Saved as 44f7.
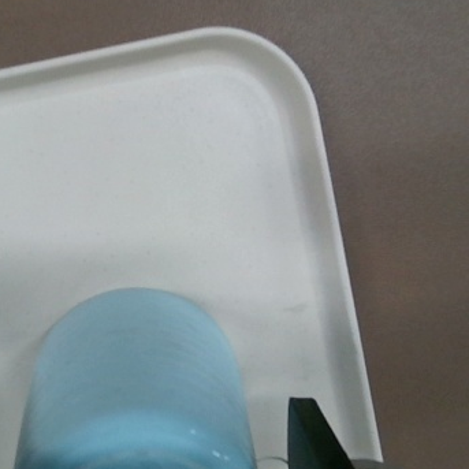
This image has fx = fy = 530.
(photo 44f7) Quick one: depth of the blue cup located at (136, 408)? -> It's roughly 4.4 inches from the lens.
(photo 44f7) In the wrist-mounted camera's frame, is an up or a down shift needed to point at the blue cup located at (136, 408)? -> Go up.
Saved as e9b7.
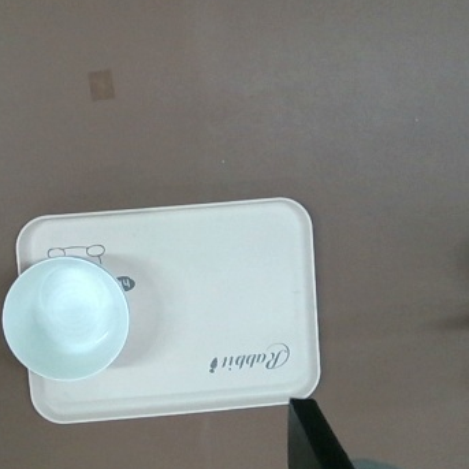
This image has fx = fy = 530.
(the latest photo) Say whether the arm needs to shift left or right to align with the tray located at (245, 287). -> From what I can see, right.
